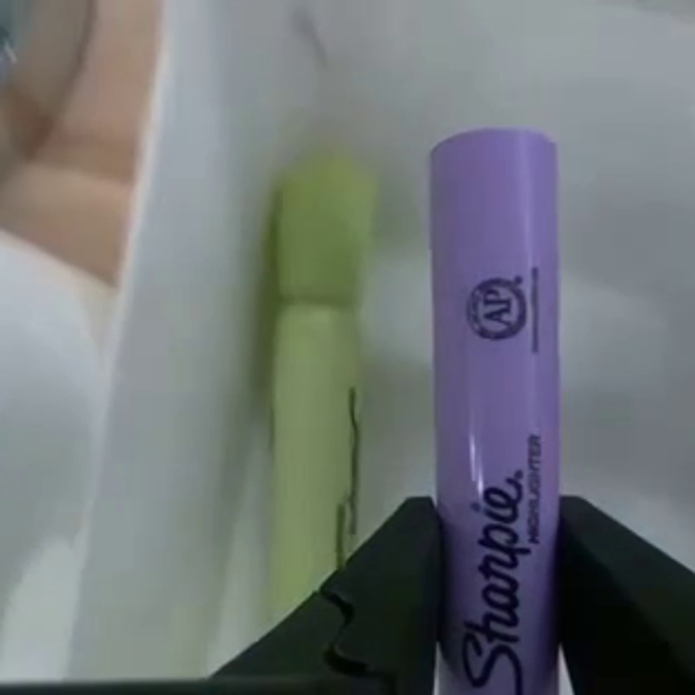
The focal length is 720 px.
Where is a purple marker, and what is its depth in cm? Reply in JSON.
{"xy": [491, 165], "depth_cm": 9.1}
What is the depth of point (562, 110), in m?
0.14
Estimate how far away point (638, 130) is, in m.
0.14
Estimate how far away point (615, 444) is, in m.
0.14
